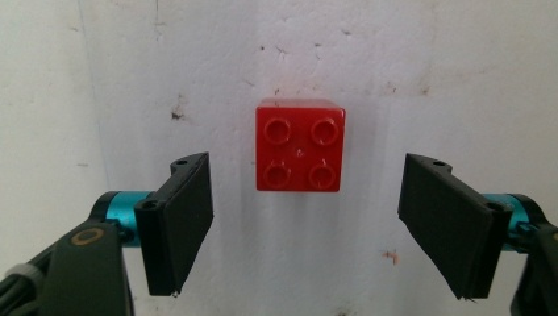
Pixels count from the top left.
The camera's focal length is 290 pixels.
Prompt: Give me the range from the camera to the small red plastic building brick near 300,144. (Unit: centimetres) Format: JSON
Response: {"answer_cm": 10.9}

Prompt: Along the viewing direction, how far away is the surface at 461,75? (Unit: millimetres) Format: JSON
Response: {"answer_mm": 132}

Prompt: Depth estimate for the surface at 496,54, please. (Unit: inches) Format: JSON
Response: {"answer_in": 5.1}

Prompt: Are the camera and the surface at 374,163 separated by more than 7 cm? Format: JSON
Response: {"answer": true}

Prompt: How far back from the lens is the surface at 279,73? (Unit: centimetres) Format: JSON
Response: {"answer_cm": 13.1}

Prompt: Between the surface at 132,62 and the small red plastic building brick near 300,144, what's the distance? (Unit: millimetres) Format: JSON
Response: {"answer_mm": 87}

